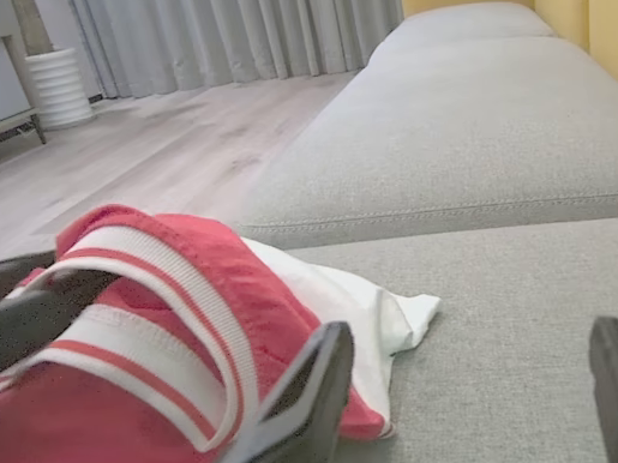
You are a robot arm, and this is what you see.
I wonder if the spot at pixel column 395, row 233 is further away from the camera than the spot at pixel column 137, row 14. (Y/N) N
The spot at pixel column 101, row 186 and the spot at pixel column 439, row 391: which is further from the camera? spot at pixel column 101, row 186
Report the depth value at the spot at pixel column 129, row 1. (Unit: meters) Round it. Leave out the unit. 3.9
For the log: distance between the spot at pixel column 395, row 233 and the spot at pixel column 129, row 1 in meters? Round it. Leave out the unit. 3.7
Compare the depth of the spot at pixel column 202, row 414 and the spot at pixel column 436, row 30; which is closer to the camera? spot at pixel column 202, row 414
